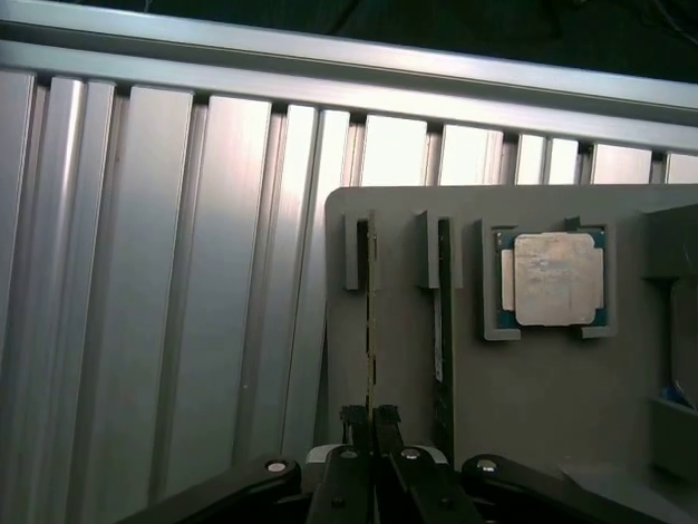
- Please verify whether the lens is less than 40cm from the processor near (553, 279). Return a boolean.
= true
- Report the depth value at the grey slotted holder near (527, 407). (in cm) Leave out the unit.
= 21.1
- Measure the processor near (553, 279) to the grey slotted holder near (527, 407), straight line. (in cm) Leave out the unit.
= 6.4
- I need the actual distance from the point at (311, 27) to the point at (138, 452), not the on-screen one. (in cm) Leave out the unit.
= 107.2
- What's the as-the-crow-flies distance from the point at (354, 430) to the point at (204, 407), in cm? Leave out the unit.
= 11.8
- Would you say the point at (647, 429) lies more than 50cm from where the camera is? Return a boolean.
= false
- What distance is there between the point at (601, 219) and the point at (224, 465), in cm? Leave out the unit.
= 21.7
